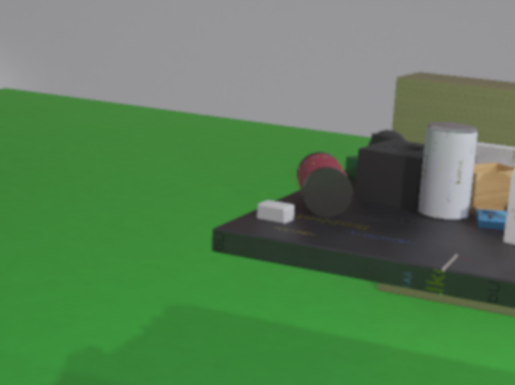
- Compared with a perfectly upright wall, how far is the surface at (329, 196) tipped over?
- Approximately 0°
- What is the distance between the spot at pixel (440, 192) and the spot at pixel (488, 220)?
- Approximately 71 millimetres
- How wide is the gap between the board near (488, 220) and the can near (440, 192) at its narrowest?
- Approximately 12 millimetres
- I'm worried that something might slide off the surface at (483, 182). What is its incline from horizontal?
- Approximately 89°
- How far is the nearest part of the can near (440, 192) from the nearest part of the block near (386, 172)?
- Approximately 9 millimetres
